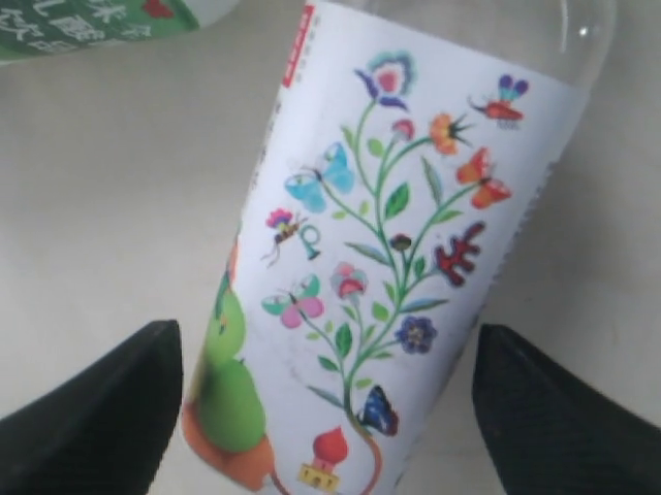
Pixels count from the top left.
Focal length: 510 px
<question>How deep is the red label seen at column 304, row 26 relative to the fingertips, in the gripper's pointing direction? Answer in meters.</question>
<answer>approx. 0.011 meters</answer>
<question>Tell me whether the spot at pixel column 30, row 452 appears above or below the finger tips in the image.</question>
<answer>below</answer>
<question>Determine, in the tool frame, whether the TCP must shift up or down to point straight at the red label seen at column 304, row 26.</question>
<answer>up</answer>
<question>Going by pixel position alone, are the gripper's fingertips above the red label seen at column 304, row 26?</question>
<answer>no</answer>
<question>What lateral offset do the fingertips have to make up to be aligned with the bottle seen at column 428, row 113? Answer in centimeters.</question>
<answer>1.7 centimeters right</answer>
